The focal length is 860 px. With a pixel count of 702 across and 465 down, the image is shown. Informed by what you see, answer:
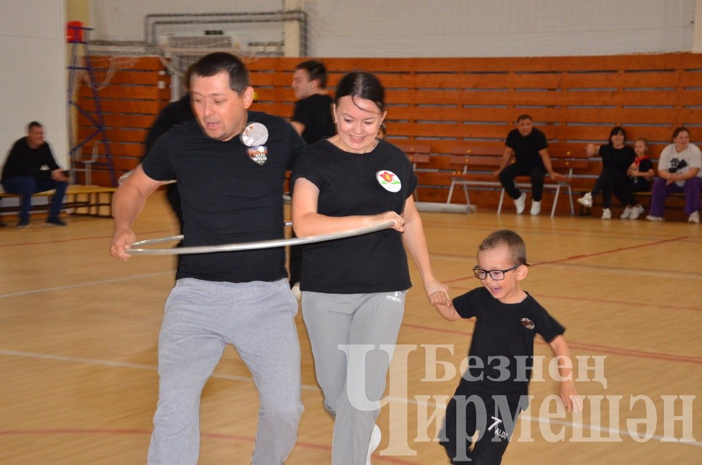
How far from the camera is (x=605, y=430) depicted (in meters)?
4.50

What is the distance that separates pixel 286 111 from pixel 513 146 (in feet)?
19.2

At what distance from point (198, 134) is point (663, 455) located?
267cm

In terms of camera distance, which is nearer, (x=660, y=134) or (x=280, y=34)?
(x=660, y=134)

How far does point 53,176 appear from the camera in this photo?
1377 centimetres

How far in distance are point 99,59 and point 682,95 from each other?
14.1m

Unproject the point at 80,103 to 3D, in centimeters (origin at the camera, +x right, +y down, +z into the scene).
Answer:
(-724, -346, 2292)

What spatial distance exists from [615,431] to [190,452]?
2434 millimetres

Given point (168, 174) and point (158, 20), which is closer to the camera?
point (168, 174)

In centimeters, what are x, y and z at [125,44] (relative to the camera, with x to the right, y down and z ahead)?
(-569, -476, 2164)

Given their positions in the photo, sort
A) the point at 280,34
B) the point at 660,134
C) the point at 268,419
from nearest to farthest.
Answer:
the point at 268,419 < the point at 660,134 < the point at 280,34

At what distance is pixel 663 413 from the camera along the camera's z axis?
15.8 ft

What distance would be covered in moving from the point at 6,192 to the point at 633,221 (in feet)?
36.4

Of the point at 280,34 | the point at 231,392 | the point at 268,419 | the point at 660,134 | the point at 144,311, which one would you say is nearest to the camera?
the point at 268,419

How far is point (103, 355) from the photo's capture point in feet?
19.7

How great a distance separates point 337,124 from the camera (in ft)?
11.4

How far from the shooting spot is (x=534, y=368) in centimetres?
577

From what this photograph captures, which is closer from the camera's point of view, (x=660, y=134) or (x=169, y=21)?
(x=660, y=134)

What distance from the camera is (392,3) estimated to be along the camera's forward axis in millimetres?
18703

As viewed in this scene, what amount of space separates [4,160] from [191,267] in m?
12.1

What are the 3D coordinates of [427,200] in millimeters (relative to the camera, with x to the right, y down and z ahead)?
(1718, -706, 19141)

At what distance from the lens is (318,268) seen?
11.5 feet

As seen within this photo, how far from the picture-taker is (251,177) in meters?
3.33
